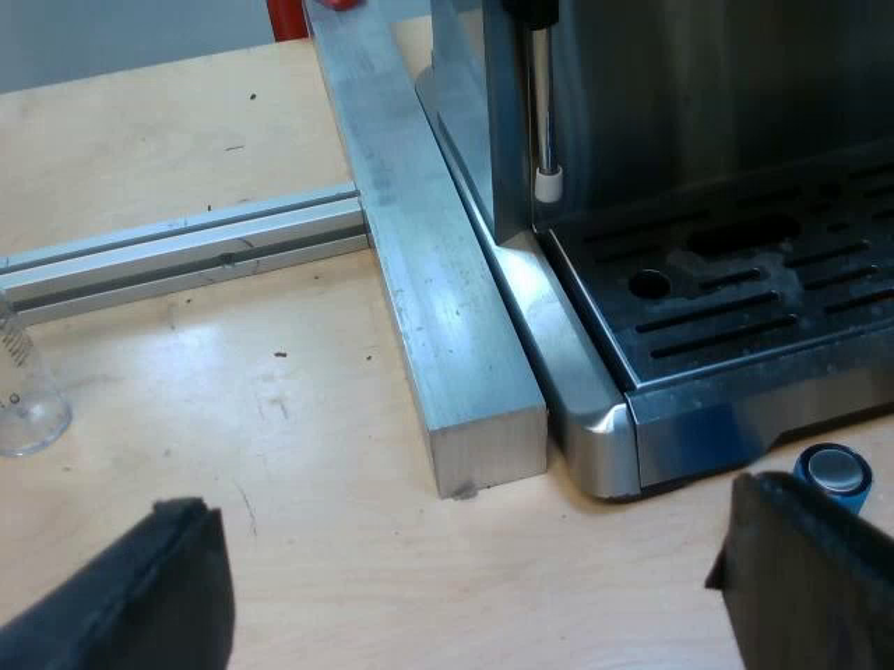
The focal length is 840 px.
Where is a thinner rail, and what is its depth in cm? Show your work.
Location: (197, 250)
Opposite edges: (174, 223), (189, 288)
Size in the image = √((189 − 174)² + (288 − 223)²) = 67 px
Physical size ≈ 3.9 cm
Distance = focal length × physical size / size in the image = 840 × 3.9 / 67 = 48.9 cm
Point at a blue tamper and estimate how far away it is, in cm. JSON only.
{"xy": [836, 476], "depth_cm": 29.8}
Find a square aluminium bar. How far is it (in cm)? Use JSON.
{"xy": [419, 267], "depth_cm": 41.8}
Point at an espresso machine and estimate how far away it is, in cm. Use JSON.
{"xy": [727, 321], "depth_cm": 36.8}
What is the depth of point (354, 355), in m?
0.452
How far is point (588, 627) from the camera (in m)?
0.341
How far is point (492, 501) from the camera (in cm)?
38.4
